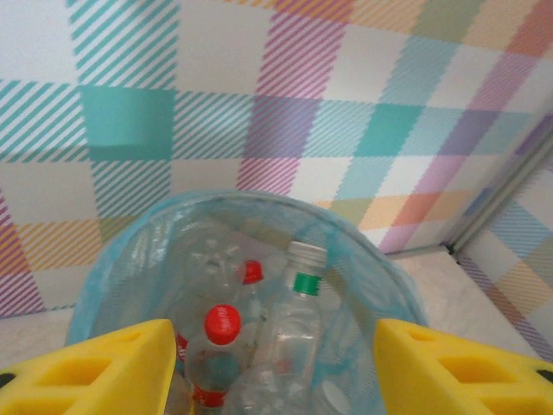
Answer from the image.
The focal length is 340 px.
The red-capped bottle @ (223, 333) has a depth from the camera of 0.269 metres.
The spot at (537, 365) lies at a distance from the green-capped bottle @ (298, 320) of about 0.265 metres.
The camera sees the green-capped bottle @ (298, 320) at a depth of 0.318 metres.
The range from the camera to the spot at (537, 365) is 0.065 metres.
